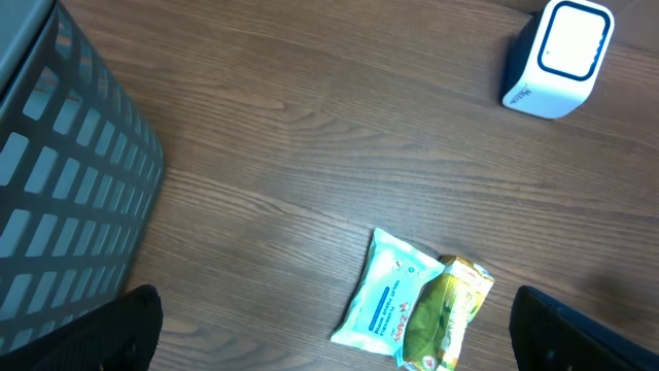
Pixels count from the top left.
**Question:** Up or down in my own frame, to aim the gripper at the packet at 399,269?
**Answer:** down

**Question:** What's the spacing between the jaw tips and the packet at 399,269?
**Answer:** 29.4 cm

